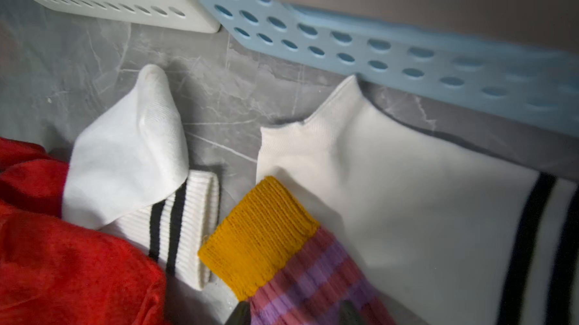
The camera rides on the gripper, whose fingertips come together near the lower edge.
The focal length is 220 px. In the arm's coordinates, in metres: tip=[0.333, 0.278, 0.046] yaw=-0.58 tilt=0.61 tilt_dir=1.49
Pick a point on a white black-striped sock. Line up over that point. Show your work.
White black-striped sock: pixel (421, 209)
Where the gripper would land: (297, 300)
Gap right in the image ≈ 0.059 m
Gap up in the image ≈ 0.042 m
Image right, in the arm's axes = (cos(yaw), sin(yaw)) = (cos(-0.58), sin(-0.58)) = (0.836, -0.548)
Image up, in the arm's axes = (-sin(yaw), cos(yaw)) = (0.548, 0.836)
Move = gap right × image right + gap up × image up = 0.059 × (0.836, -0.548) + 0.042 × (0.548, 0.836) = (0.072, 0.003) m
Target = tip + move = (0.333, 0.278) + (0.072, 0.003) = (0.405, 0.281) m
Distance to move = √(0.072² + 0.003²) = 0.072 m
Already lined up (within 0.02 m)? 0.072 ≥ 0.02, so no
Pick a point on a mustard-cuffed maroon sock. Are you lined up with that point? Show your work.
Mustard-cuffed maroon sock: pixel (280, 254)
Where the gripper would land: (297, 300)
Gap right in the image ≈ -0.009 m
Gap up in the image ≈ 0.019 m
Image right, in the arm's axes = (cos(yaw), sin(yaw)) = (cos(-0.58), sin(-0.58)) = (0.836, -0.548)
Image up, in the arm's axes = (-sin(yaw), cos(yaw)) = (0.548, 0.836)
Move = gap right × image right + gap up × image up = -0.009 × (0.836, -0.548) + 0.019 × (0.548, 0.836) = (0.003, 0.021) m
Target = tip + move = (0.333, 0.278) + (0.003, 0.021) = (0.336, 0.299) m
Distance to move = √(0.003² + 0.021²) = 0.021 m
Lined up (within 0.02 m)? 0.021 ≥ 0.02, so no
